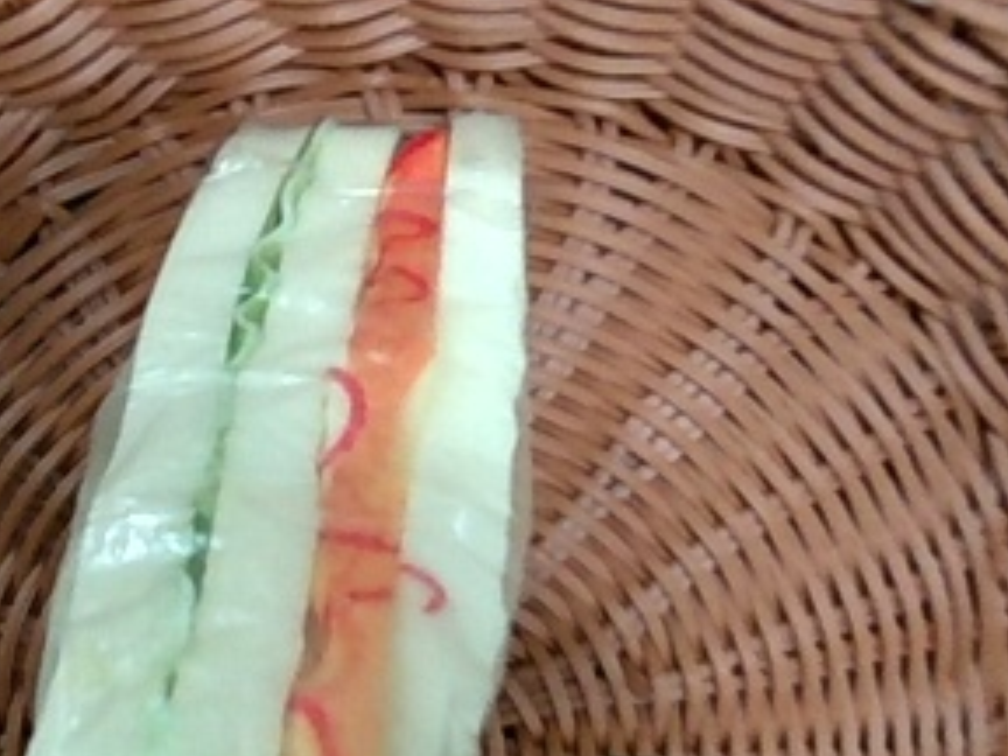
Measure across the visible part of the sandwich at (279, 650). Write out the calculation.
Actual size ≈ 5.0 cm
Edges: (47, 636), (501, 664)
Apparent size = √((501 - 47)² + (664 - 636)²) = 455 px
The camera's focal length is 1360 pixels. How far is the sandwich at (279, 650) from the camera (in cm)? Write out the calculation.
Distance = focal length · actual size / apparent size = 1360 · 5.0 / 455 = 14.9 cm
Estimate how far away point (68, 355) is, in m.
0.225
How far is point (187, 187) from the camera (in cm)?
22.2
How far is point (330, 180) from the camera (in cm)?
19.9
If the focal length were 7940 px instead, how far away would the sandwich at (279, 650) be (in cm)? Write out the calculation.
Distance = focal length · actual size / apparent size = 7940 · 5.0 / 455 = 87.3 cm
